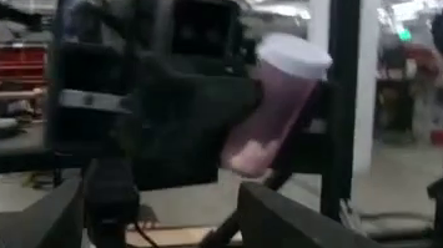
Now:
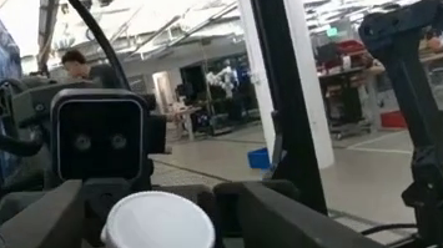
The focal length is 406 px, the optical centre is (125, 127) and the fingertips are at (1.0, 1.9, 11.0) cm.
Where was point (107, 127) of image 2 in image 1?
[206, 24]
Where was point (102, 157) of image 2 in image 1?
[200, 45]
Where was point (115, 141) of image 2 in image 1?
[210, 37]
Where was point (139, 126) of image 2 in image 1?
[229, 25]
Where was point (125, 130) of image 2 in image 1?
[218, 28]
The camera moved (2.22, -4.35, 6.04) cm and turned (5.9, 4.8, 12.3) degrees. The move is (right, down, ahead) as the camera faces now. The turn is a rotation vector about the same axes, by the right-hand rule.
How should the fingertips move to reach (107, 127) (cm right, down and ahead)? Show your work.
Match in image 1: (206, 24)
Lens distortion: small
Without the rotation = (206, 24) rotated by (-5.9, -4.8, -12.3) degrees = (151, 57)
Disparity in y = 57 - 127 = -70 px
Pixels from centre = 57 - 127 = -70 px
Depth = (focal length · move down - pixels from centre · move ahead) / disparity = (406 · (-4.35) - (-70) · 6.04) / (-70) = (-1766.1 - (-422.8)) / (-70) = -1343.3 / (-70) = 19.2 cm
Right of the camera = (x - centre x) · depth / focal length = (107 - 125) · 19.2 / 406 = -0.9 cm
Down from the camera = (y - centre y) · depth / focal length = (127 - 127) · 19.2 / 406 = 0.0 cm
Offset = (right, down, depth) - fingertips = (-0.9, 0.0, 19.2) - (1.0, 1.9, 11.0) = (-1.9, -1.9, 8.2) cm
If I closed now, would that point be between the fingertips? no
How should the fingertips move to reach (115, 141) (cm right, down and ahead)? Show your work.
Match in image 1: (210, 37)
Lens distortion: small
Without the rotation = (210, 37) rotated by (-5.9, -4.8, -12.3) degrees = (158, 69)
Disparity in y = 69 - 141 = -72 px
Pixels from centre = 69 - 127 = -58 px
Depth = (focal length · move down - pixels from centre · move ahead) / disparity = (406 · (-4.35) - (-58) · 6.04) / (-72) = (-1766.1 - (-350.32)) / (-72) = -1415.78 / (-72) = 19.7 cm
Right of the camera = (x - centre x) · depth / focal length = (115 - 125) · 19.7 / 406 = -0.5 cm
Down from the camera = (y - centre y) · depth / focal length = (141 - 127) · 19.7 / 406 = 0.7 cm
Offset = (right, down, depth) - fingertips = (-0.5, 0.7, 19.7) - (1.0, 1.9, 11.0) = (-1.5, -1.2, 8.7) cm
If I closed now, would that point be between the fingertips? no
